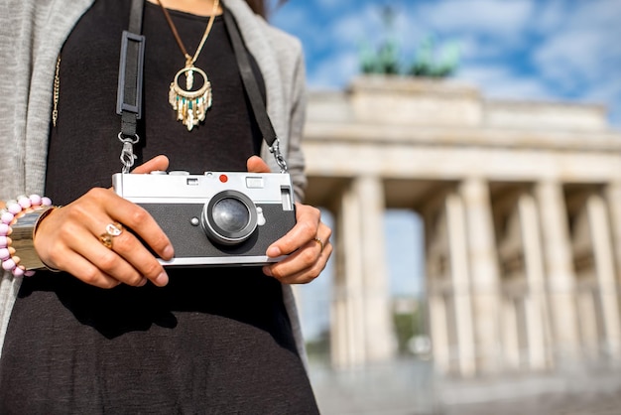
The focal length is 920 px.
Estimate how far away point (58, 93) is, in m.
0.803
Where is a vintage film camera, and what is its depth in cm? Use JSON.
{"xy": [215, 213], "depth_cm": 70.8}
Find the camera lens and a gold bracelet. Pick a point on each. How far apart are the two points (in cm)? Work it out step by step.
Camera lens: pixel (229, 217), depth ≈ 70.9 cm
Gold bracelet: pixel (28, 237), depth ≈ 71.0 cm
Offset across the image ≈ 15.6 cm
Depth offset = 71.0 − 70.9 = 0.1 cm
Straight-line distance = √(offset across the image² + depth offset²) = √(15.6² + 0.1²) = 15.6 cm
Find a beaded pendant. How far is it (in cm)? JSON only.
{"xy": [190, 97], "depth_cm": 82.8}
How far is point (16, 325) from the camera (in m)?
0.726
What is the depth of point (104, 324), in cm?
71.4
